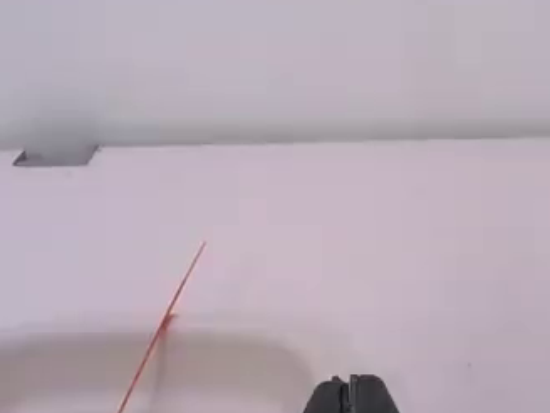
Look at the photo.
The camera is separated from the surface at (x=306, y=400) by 31.5 cm.
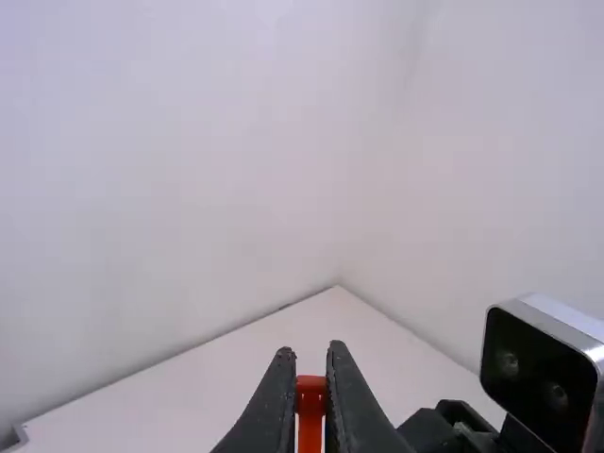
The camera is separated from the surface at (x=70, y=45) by 35.3 cm.
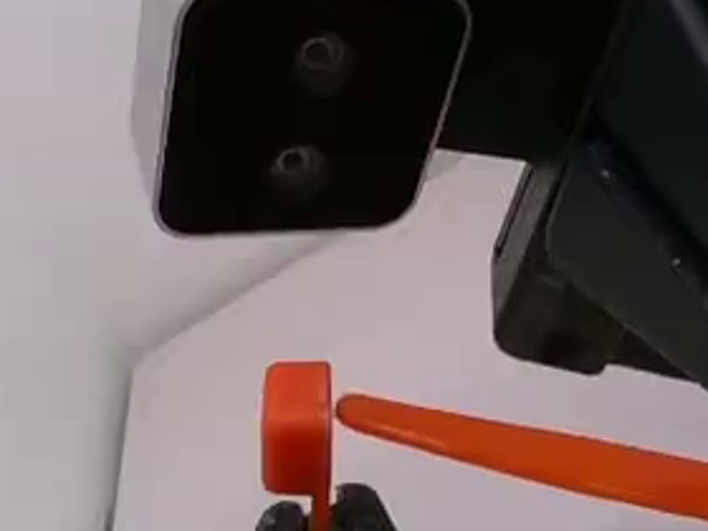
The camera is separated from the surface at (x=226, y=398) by 85.8 cm.
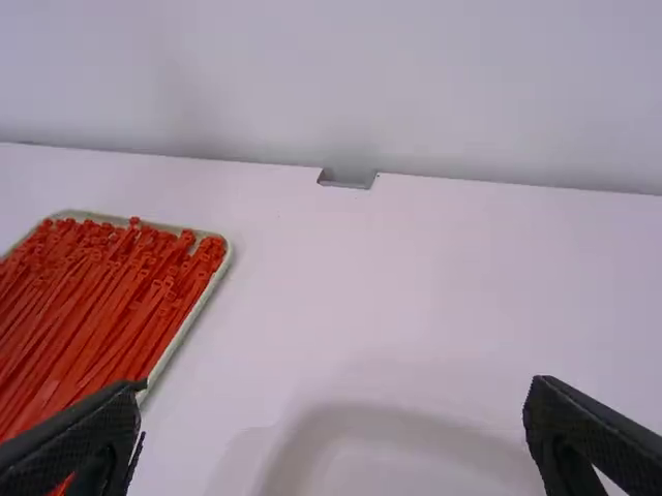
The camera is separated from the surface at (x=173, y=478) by 26.9 cm.
